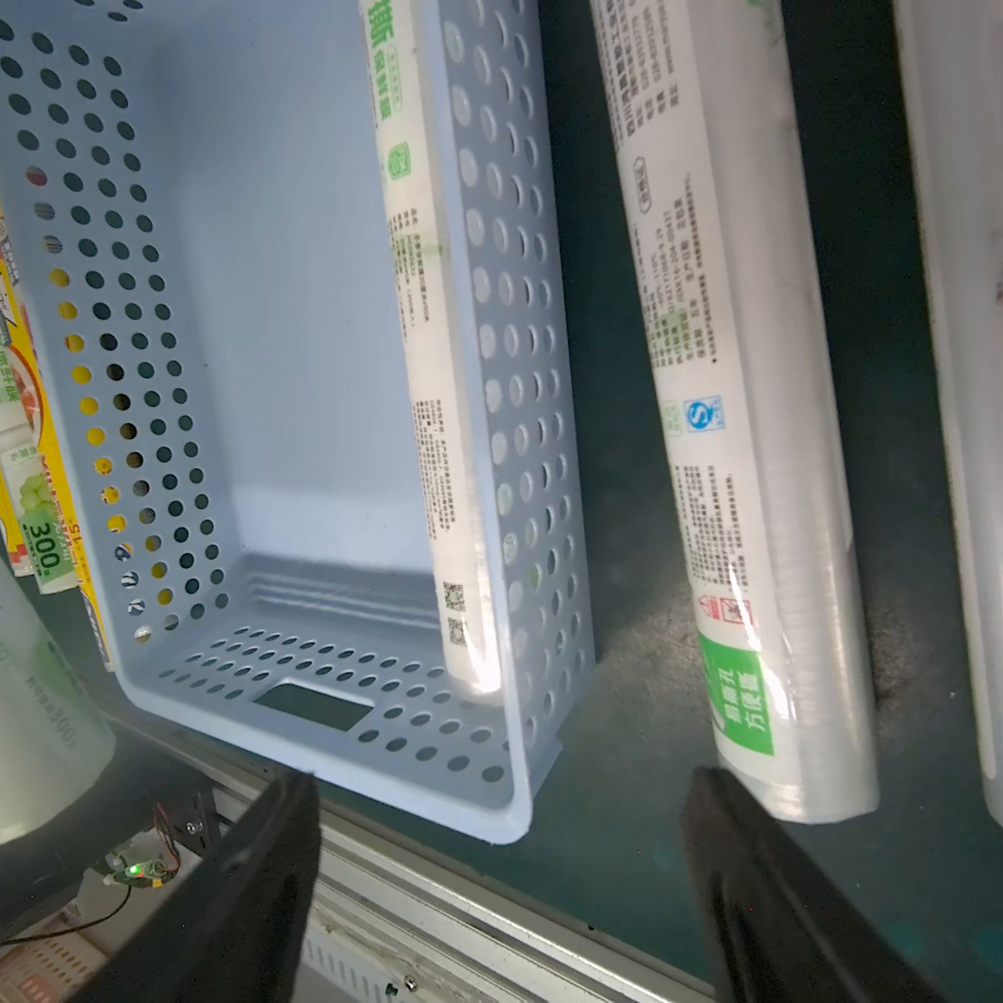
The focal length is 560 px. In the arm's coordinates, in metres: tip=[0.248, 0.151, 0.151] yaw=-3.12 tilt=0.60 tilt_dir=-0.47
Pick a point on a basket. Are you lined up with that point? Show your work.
Basket: pixel (180, 119)
Where the gripper would land, going straight down: (700, 567)
Gap right in the image ≈ -0.281 m
Gap up in the image ≈ 0.192 m
Image right, in the arm's axes = (cos(yaw), sin(yaw)) = (cos(-3.12), sin(-3.12)) = (-1.000, -0.022)
Image up, in the arm's axes = (-sin(yaw), cos(yaw)) = (0.022, -1.000)
Move = gap right × image right + gap up × image up = -0.281 × (-1.000, -0.022) + 0.192 × (0.022, -1.000) = (0.285, -0.186) m
New position = tip + move = (0.248, 0.151) + (0.285, -0.186) = (0.533, -0.035) m
Distance to move = √(0.285² + (-0.186)²) = 0.340 m
Lined up (within 0.02 m)? 0.340 ≥ 0.02, so no
